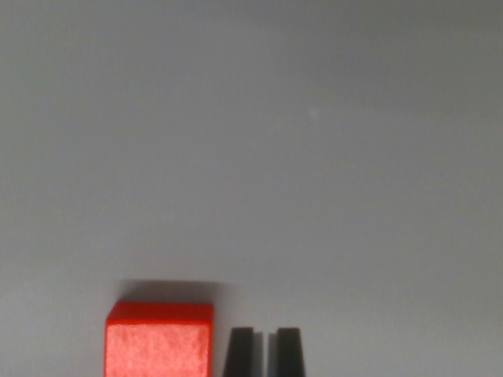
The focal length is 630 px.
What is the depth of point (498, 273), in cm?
29.1
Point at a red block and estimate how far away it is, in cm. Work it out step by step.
Pixel: (153, 340)
Endpoints: (105, 339), (211, 339)
Size in the image = 211 − 105 = 106 px
Physical size ≈ 4.4 cm
Distance = focal length × physical size ÷ size in the image = 630 × 4.4 ÷ 106 = 26.2 cm
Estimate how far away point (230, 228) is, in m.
0.29
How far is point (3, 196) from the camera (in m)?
0.28
